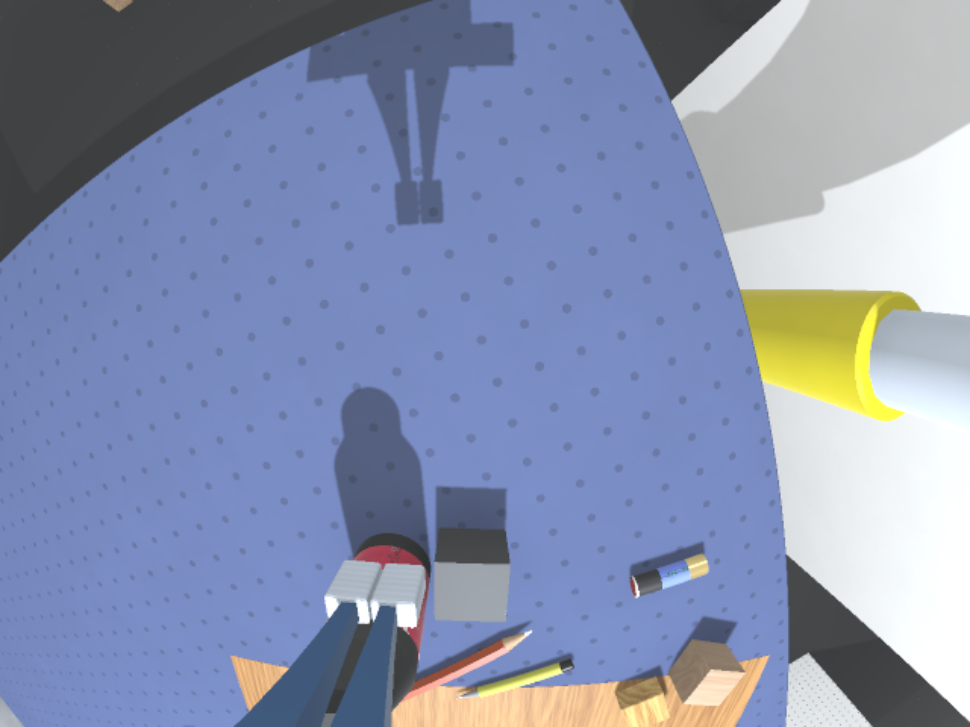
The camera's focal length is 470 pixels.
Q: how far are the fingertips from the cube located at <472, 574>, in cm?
Approximately 12.6 cm.
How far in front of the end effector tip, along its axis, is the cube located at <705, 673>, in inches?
About 4.6 in, forward only.
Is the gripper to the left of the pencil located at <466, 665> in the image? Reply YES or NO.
YES
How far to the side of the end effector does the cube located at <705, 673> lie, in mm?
It's 173 mm to the right.
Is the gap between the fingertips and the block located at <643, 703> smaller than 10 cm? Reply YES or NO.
NO
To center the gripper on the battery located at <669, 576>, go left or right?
That's right.
